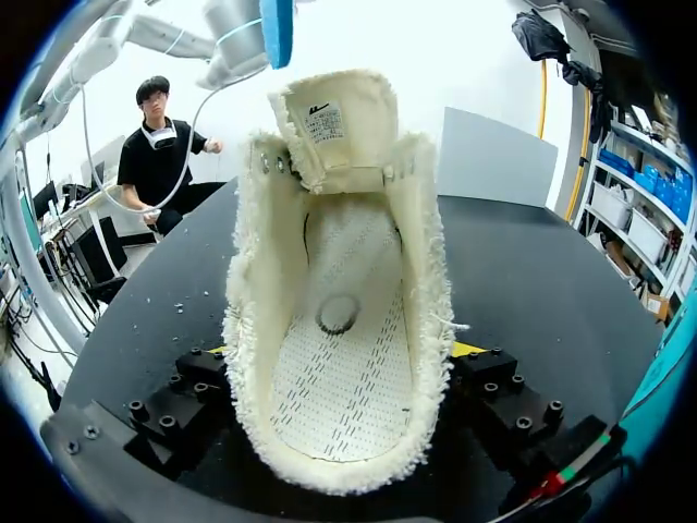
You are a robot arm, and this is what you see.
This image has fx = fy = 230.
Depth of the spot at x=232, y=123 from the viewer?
118.9 cm.
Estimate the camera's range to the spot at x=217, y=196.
33.0 cm.
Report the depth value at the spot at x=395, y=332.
11.2 cm.
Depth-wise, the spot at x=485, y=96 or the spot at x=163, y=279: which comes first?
The spot at x=163, y=279.
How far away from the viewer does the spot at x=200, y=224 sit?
24.3 cm.
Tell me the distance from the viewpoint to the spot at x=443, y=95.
108.8 cm.
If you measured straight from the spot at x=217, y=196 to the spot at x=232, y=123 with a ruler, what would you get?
129.5 cm.
